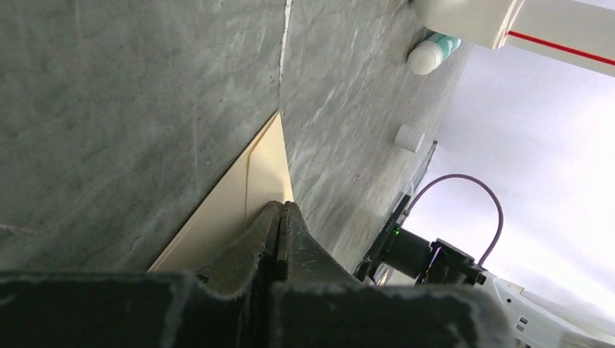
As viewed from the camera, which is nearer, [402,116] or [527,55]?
[402,116]

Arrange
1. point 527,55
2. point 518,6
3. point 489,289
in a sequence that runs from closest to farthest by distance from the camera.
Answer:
1. point 518,6
2. point 489,289
3. point 527,55

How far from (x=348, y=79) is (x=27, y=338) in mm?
152

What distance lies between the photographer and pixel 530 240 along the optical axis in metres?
0.790

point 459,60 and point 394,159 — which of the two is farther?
point 459,60

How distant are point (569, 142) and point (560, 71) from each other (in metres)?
0.127

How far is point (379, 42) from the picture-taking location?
0.183m

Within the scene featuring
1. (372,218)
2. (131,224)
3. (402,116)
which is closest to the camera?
(131,224)

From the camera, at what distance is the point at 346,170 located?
0.759 feet

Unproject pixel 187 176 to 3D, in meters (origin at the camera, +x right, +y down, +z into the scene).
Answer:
(-0.030, 0.001, 0.094)

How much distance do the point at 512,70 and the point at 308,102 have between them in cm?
65.3

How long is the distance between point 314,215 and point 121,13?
165 millimetres

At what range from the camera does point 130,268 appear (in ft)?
0.295

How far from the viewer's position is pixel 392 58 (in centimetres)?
21.3

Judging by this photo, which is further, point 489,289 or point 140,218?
point 489,289

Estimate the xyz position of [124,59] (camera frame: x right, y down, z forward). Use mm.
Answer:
(-31, -20, 63)

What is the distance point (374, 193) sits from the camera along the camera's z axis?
364 millimetres

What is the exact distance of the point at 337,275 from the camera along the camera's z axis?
0.260 ft

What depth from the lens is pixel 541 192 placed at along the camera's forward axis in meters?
0.735

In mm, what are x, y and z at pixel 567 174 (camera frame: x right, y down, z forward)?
(472, 1, 697)

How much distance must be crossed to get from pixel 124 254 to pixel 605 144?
0.781 meters

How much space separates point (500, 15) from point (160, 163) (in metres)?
0.163

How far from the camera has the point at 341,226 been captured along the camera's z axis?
29.1 cm
